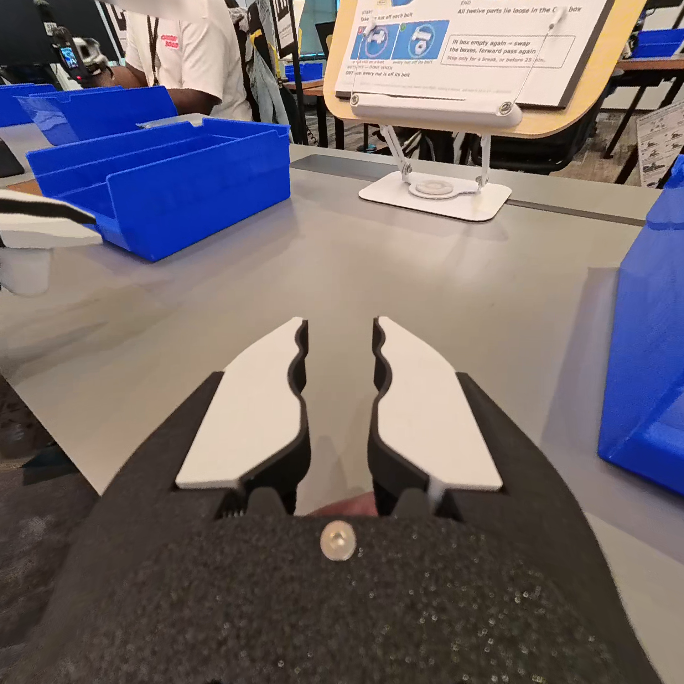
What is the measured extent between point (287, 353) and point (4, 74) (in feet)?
13.842

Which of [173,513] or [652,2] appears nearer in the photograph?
[173,513]

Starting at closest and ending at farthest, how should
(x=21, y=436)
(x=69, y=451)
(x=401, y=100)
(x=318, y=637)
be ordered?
1. (x=318, y=637)
2. (x=69, y=451)
3. (x=401, y=100)
4. (x=21, y=436)

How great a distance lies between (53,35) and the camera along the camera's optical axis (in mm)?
849

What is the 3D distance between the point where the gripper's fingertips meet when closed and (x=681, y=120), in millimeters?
2469

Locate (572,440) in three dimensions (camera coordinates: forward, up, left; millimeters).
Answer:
(184, -64, -148)

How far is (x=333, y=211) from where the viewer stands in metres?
0.464

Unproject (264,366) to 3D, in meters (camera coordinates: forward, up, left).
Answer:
(0.095, -0.008, 0.026)

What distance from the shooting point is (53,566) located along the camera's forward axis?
0.193 metres

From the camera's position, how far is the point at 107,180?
284 mm

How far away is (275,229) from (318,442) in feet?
1.116

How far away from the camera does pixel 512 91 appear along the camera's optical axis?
0.309 metres

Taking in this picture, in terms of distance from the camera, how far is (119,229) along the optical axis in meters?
0.313

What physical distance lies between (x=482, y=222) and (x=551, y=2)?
209 millimetres

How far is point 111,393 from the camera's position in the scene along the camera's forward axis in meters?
0.223

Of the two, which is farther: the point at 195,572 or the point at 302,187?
the point at 302,187

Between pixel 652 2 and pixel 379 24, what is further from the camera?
pixel 652 2

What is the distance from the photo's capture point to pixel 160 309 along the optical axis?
11.69 inches

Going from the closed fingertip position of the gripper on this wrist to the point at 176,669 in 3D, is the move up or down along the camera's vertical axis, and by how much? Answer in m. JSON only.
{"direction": "down", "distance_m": 0.052}

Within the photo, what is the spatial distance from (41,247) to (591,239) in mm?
563

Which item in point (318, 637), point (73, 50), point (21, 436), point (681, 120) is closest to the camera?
point (318, 637)

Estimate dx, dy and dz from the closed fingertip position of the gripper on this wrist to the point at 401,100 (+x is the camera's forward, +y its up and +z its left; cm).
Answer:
(20.8, 28.6, -7.3)

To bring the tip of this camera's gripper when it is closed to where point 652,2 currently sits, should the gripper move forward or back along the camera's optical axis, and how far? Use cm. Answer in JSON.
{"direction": "forward", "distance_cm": 204.9}

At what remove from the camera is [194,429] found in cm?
7.3

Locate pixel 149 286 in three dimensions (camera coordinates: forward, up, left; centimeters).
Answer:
(32.8, 6.4, 22.0)

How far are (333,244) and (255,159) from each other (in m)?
0.178

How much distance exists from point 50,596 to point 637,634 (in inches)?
12.39
